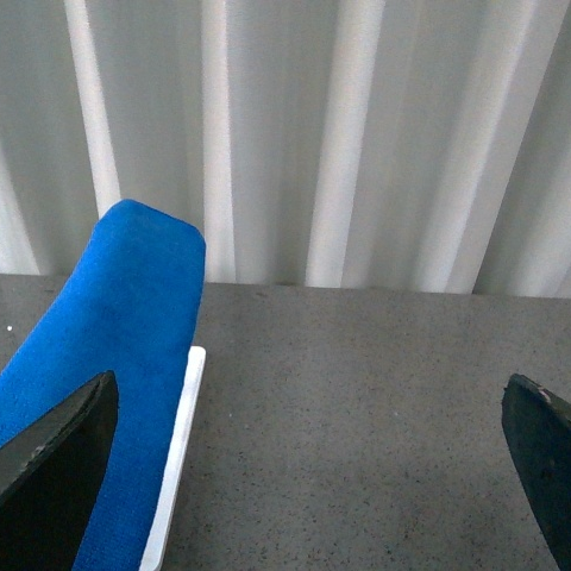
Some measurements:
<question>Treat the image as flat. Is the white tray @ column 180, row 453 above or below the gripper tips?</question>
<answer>Below.</answer>
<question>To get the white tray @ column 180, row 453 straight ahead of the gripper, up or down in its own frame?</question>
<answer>down</answer>
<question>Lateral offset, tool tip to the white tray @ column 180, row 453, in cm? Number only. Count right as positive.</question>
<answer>-8.1</answer>
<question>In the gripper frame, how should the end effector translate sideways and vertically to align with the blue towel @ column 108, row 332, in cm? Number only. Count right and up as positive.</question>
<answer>-11.3, -11.4</answer>
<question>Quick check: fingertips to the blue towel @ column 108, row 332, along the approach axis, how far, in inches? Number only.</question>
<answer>7.4</answer>
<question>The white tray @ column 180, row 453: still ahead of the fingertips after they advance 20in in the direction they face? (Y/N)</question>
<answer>N.</answer>
